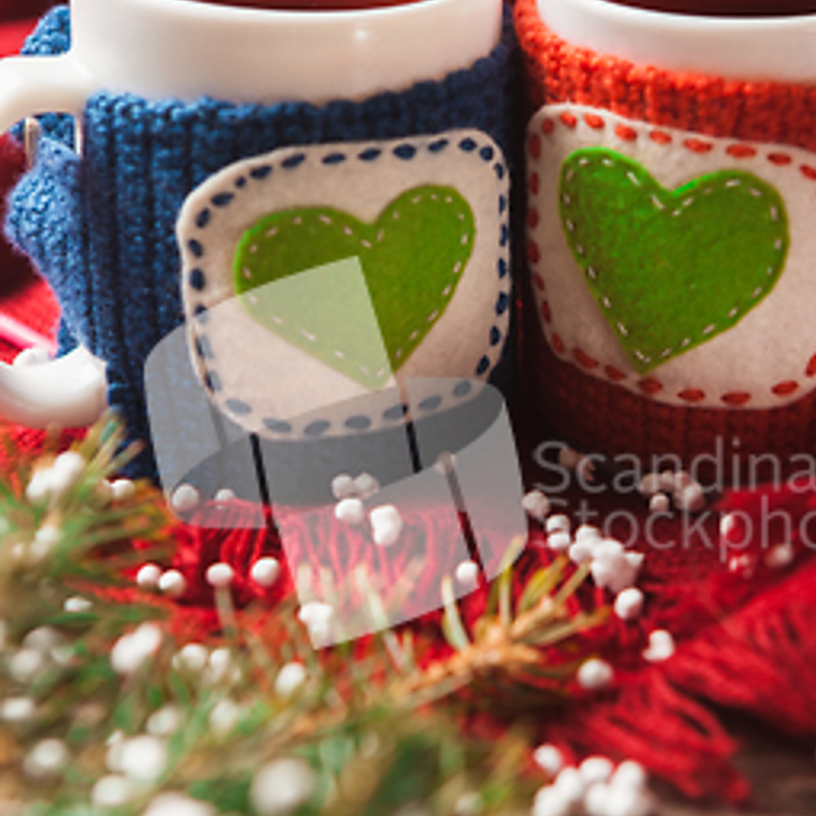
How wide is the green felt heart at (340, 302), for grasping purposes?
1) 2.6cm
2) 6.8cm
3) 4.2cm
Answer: 3
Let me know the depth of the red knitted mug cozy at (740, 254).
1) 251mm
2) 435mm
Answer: 2
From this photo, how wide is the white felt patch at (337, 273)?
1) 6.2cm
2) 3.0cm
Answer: 1
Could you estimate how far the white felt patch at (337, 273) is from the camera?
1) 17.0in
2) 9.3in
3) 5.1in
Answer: 1
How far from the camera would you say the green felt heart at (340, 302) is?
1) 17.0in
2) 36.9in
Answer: 1
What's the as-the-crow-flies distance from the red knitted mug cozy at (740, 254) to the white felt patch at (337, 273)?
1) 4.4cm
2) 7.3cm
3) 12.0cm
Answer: 2
